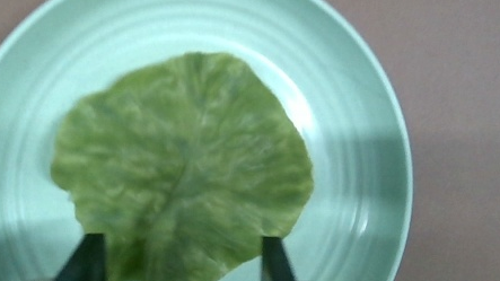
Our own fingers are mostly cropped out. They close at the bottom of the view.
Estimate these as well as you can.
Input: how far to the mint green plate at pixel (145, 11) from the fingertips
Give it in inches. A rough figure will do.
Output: 4 in
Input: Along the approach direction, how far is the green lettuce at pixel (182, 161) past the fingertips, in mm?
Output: 26 mm
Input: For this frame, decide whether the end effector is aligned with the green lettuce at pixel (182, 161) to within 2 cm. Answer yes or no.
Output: No
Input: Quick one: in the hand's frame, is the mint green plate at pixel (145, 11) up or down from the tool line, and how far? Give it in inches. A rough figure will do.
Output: Up: 4 in
